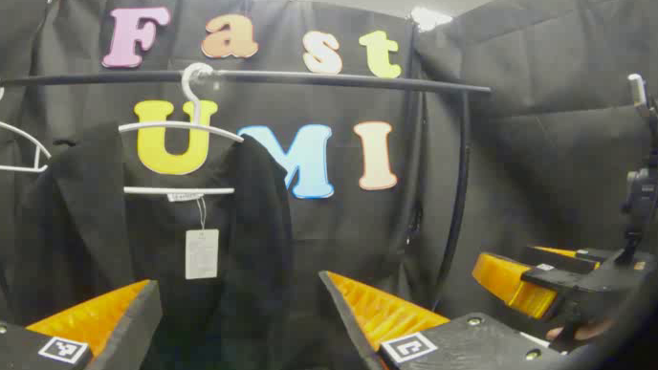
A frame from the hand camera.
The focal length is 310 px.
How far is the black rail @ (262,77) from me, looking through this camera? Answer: About 0.383 m from the camera.
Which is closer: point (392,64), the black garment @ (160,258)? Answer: The black garment @ (160,258) is nearer.
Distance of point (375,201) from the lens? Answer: 1.109 m from the camera.
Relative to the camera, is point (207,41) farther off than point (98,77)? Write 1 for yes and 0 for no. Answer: 1
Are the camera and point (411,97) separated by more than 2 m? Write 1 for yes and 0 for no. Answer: 0
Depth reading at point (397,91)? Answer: 1.131 m from the camera.
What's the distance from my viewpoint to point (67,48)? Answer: 0.840 m.
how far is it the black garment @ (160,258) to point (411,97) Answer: Straight line: 1.044 m.
